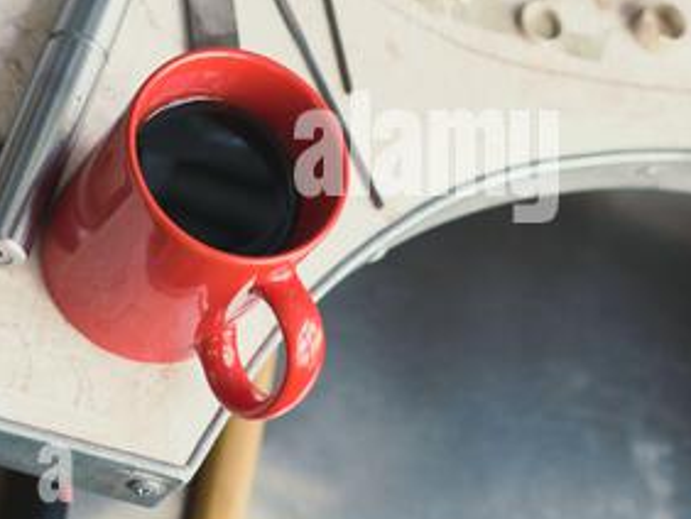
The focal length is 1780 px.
the mug rim est. width (mm) = 85
the red mug at pixel (180, 270) breadth (mm) = 95
d(the black coffee in mug at pixel (221, 177), the metal rod at pixel (297, 35)) (mm) = 133
the mug rim at pixel (165, 216) distance from the red mug at pixel (180, 270) (mm) = 22
approx. length of the black coffee in mug at pixel (221, 177) (mm) = 70
